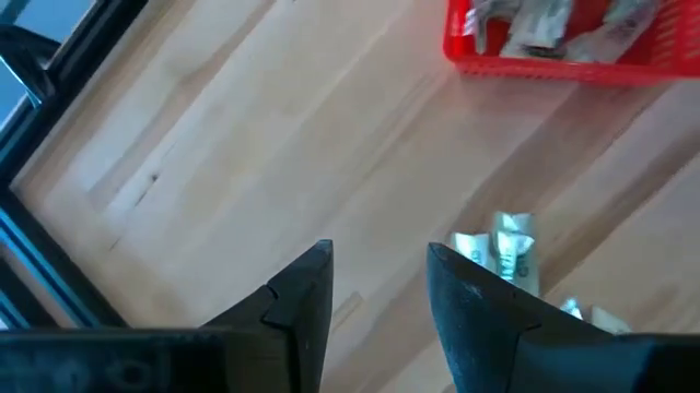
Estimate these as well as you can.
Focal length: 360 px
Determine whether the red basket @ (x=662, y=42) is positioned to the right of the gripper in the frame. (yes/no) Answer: yes
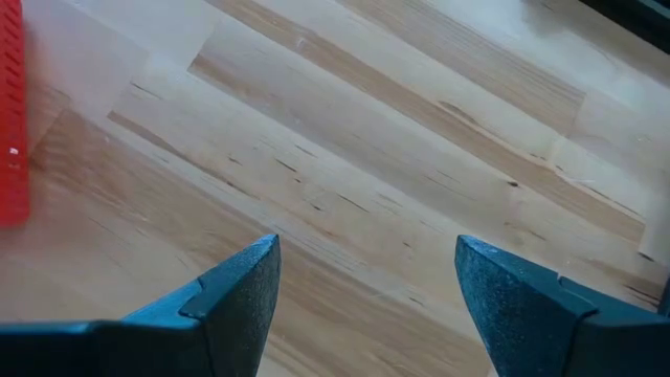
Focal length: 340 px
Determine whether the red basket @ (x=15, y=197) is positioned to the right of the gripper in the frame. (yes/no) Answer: no
